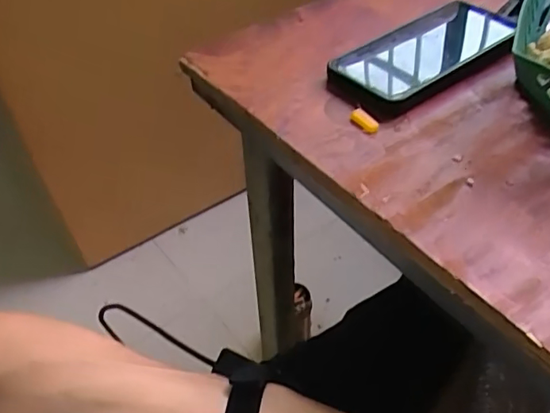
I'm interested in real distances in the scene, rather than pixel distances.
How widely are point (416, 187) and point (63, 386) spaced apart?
0.819 ft

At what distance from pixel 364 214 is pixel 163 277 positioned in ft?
2.342

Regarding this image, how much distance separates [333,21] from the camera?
48.3 centimetres

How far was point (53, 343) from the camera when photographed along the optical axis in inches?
13.62

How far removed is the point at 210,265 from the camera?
0.967 m

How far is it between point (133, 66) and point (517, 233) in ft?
1.389

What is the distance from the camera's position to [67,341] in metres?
0.351

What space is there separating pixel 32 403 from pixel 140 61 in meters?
0.352

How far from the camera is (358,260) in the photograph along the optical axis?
975 millimetres

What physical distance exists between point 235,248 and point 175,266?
0.134m

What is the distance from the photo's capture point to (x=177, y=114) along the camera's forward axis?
65.6 cm

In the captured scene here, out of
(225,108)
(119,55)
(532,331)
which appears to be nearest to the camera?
(532,331)

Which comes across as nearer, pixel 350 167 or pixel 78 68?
pixel 350 167

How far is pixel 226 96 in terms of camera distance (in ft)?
1.428

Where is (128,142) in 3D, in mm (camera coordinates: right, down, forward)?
(-201, -87, 755)

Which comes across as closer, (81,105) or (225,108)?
(225,108)

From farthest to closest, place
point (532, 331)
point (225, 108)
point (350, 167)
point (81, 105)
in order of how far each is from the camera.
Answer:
1. point (81, 105)
2. point (225, 108)
3. point (350, 167)
4. point (532, 331)

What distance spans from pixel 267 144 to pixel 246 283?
0.529 m

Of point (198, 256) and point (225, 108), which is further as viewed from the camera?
point (198, 256)

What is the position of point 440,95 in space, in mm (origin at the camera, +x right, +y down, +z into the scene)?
(121, -81, 401)

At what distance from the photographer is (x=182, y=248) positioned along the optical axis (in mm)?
1012

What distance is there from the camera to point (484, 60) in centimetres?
41.9

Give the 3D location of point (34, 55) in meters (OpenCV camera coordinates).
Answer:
(-0.271, -0.169, 0.629)
